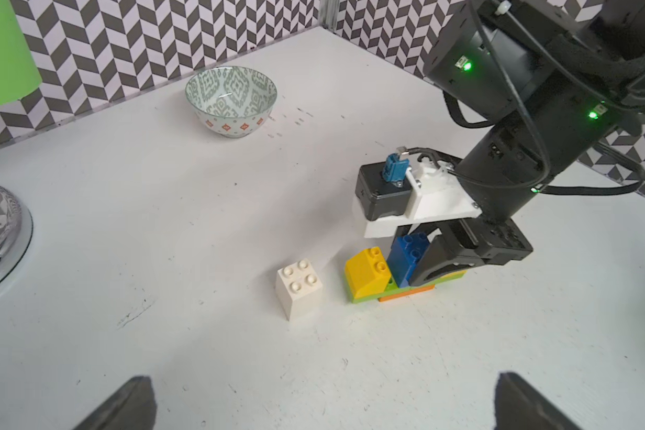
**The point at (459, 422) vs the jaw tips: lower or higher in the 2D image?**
Lower.

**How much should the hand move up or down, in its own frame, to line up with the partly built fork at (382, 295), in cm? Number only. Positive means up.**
-15.7

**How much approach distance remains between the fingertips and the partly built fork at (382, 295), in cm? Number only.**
19.2

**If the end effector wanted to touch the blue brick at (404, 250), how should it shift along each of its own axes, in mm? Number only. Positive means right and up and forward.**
+91, -108, +193

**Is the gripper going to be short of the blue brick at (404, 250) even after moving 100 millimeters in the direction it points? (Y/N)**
Y.

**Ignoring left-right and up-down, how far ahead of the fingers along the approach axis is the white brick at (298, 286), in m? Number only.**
0.171

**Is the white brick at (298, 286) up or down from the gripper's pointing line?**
down

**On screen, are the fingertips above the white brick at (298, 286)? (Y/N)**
N.

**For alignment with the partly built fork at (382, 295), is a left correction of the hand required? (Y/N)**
N.

